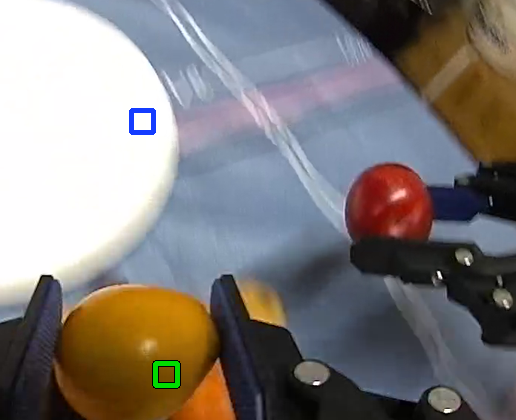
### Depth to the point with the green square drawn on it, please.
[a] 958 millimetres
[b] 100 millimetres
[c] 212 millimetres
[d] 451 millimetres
[b]

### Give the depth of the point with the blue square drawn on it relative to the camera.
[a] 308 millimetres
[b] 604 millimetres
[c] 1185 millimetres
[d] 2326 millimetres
[a]

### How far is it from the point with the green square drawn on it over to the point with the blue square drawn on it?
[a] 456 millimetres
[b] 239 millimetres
[b]

